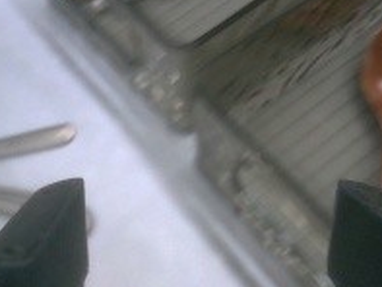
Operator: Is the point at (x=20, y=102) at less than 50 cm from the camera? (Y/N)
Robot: Y.
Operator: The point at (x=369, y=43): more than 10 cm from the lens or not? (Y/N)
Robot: Y.
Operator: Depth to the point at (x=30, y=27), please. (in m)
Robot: Somewhere near 0.29 m.
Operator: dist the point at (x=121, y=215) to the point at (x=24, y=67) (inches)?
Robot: 5 in
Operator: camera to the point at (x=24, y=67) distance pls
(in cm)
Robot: About 27 cm.
